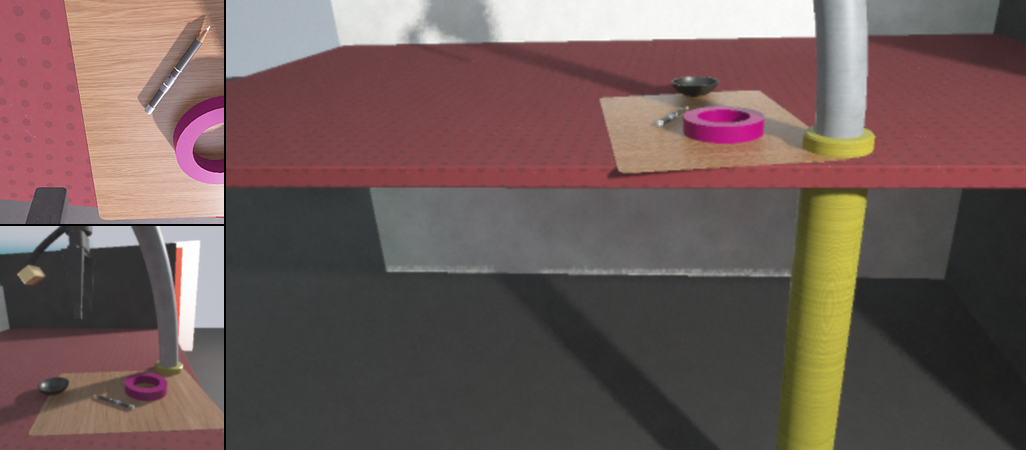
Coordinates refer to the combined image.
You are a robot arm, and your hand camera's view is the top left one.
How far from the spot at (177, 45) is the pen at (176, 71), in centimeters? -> ~2.7 cm
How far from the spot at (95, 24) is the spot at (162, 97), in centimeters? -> ~10.6 cm
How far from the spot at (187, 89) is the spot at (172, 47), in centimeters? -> ~5.3 cm
